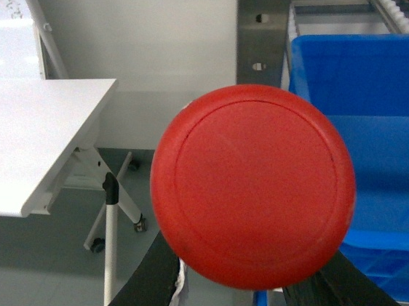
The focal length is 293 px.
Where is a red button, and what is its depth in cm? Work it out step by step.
Location: (253, 187)
Endpoints: (150, 187), (355, 187)
Size in pixels = 355 − 150 = 205 px
Physical size ≈ 4.4 cm
Depth = focal length × physical size ÷ size in pixels = 293 × 4.4 ÷ 205 = 6.3 cm
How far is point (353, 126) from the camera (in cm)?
51.8
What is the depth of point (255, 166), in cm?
6.2
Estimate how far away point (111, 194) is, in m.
0.924
